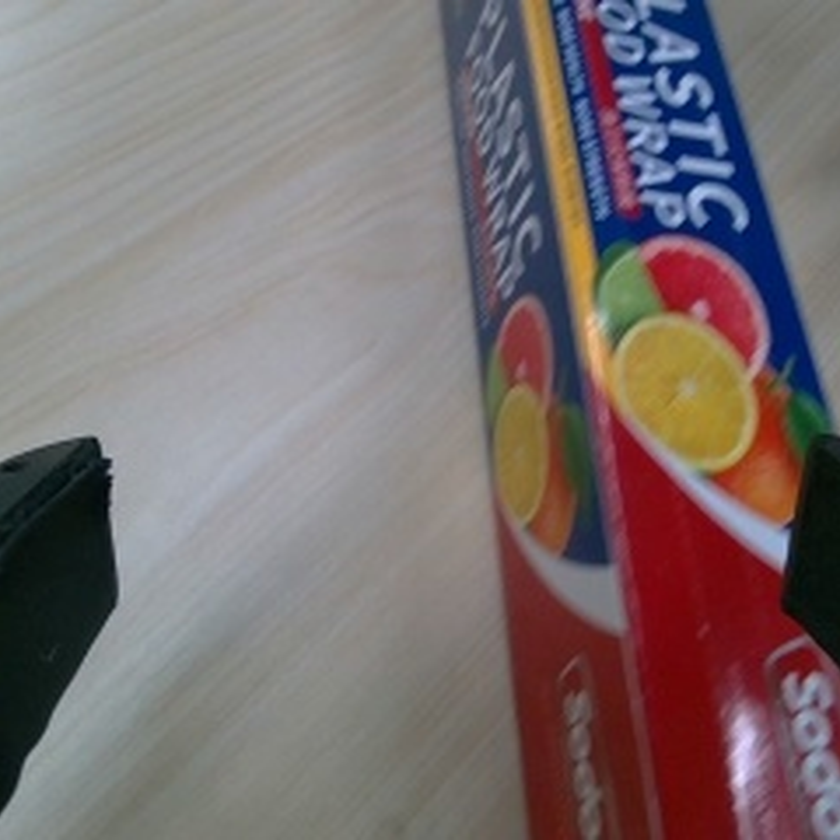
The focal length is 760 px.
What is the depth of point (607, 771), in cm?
12.5
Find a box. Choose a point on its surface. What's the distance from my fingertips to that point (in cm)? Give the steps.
Where the fingertips would meet: at (439, 470), depth: about 11.4 cm
Box: at (663, 390), depth: about 13.5 cm
Forward = object depth - fingertip depth = 13.5 - 11.4 = 2.1 cm
Right of the fingertips: about 4.2 cm
Down from the fingertips: about -1.3 cm
Straight-line distance = sqrt(forward^2 + right^2 + down^2) = sqrt(2.1^2 + 4.2^2 + (-1.3)^2) = 4.9 cm
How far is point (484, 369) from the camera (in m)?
0.191
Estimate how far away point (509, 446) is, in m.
0.172
